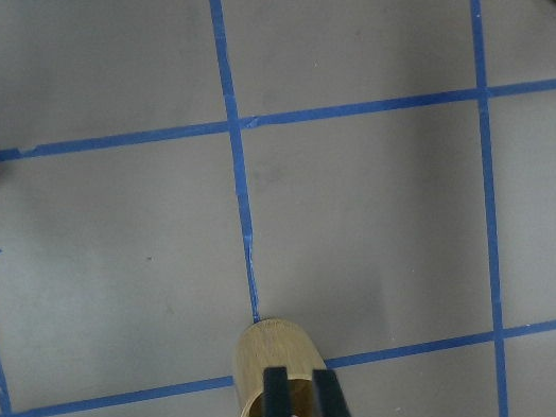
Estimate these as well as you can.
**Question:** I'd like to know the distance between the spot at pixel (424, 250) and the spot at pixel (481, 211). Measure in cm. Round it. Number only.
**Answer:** 7

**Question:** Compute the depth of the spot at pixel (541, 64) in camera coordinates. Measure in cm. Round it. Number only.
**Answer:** 47

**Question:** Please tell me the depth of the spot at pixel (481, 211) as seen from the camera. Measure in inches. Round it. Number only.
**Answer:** 19

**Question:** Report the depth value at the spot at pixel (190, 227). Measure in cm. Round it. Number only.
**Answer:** 45

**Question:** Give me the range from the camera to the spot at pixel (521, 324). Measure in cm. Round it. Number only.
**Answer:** 50

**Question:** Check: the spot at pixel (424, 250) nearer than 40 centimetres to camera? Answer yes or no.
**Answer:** no

